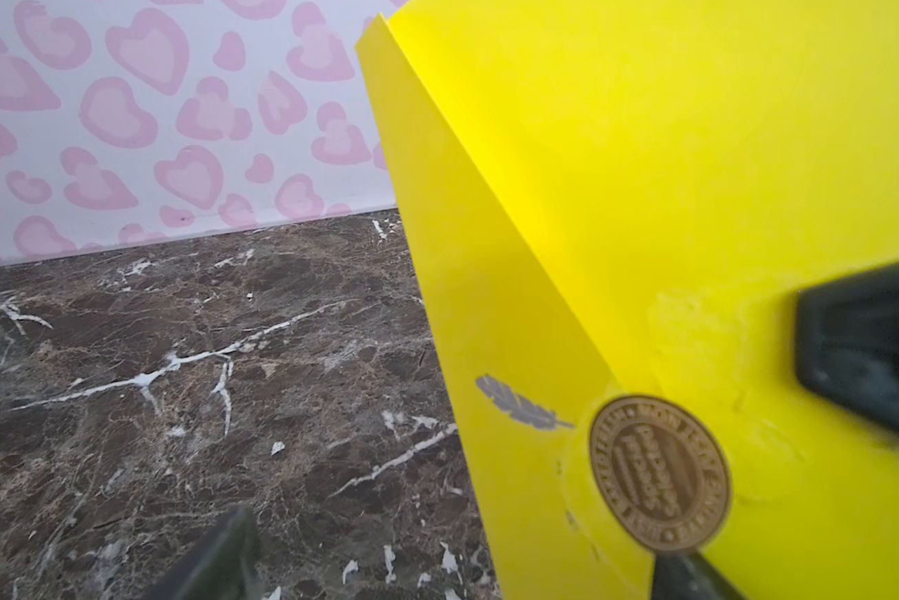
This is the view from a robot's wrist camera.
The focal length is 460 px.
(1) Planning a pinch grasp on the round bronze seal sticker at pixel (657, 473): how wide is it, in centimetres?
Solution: 2.1 cm.
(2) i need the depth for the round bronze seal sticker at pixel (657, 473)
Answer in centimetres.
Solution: 7.3 cm.
